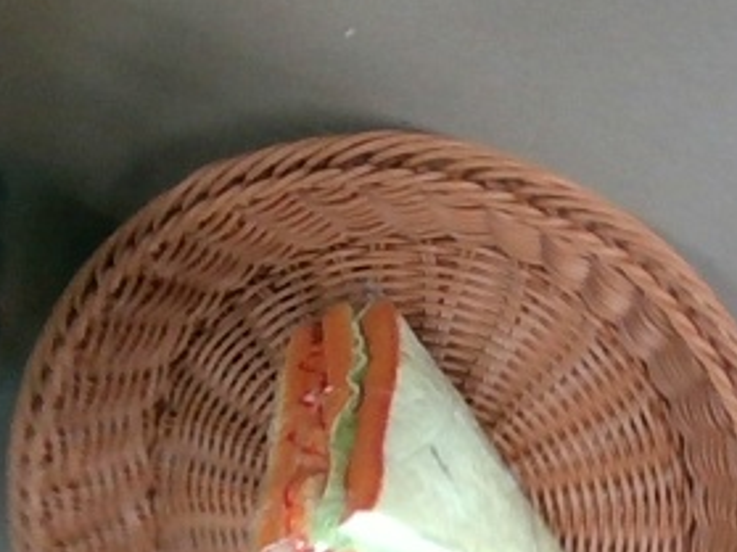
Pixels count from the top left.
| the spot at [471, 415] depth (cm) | 36.4 |
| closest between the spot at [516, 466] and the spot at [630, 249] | spot at [630, 249] |
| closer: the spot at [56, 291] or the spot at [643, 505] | spot at [643, 505] |
